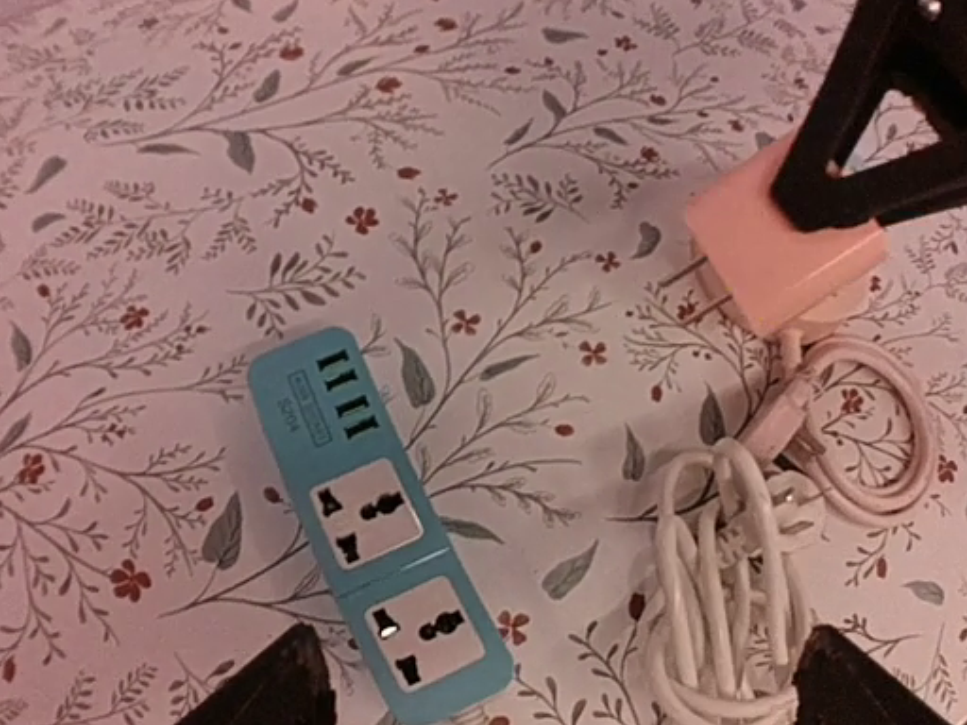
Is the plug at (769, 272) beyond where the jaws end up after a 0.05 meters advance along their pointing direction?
Yep.
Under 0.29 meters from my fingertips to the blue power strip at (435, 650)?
Yep.
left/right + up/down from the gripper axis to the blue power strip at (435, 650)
0.045 meters to the left, then 0.101 meters down.
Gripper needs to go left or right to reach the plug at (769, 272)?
Right.
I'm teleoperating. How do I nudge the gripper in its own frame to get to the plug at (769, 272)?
0.051 meters to the right, then 0.036 meters up, then 0.085 meters forward.
